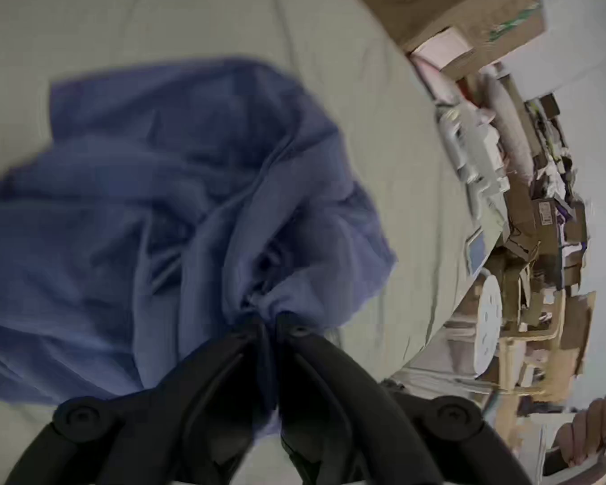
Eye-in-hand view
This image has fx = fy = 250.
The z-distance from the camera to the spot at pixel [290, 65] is 10.5 inches.
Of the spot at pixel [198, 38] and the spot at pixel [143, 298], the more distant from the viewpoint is the spot at pixel [198, 38].
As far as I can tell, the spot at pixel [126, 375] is 5.3 inches from the camera.
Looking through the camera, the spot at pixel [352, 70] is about 13.6 inches away.
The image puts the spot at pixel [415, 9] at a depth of 16.6 inches.
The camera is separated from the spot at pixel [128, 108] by 5.8 inches.
